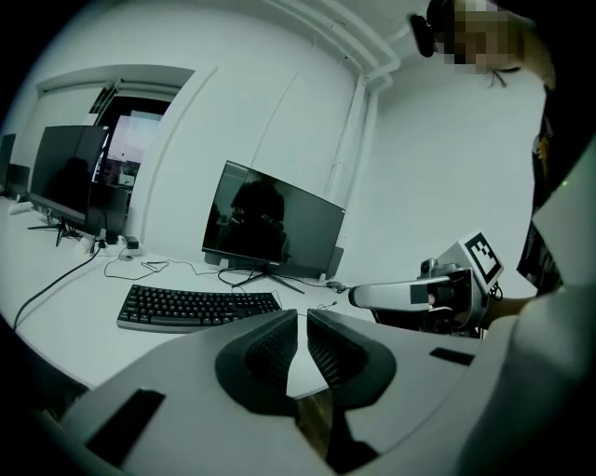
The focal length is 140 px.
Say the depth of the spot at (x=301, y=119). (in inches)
~30.5 in
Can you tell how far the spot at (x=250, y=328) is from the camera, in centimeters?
~6.9 cm
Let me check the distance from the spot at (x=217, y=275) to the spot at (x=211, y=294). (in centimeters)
~21.6 cm
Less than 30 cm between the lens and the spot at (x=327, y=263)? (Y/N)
N
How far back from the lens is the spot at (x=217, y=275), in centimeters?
~54.9 cm
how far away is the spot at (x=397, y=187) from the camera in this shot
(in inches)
~34.6 in
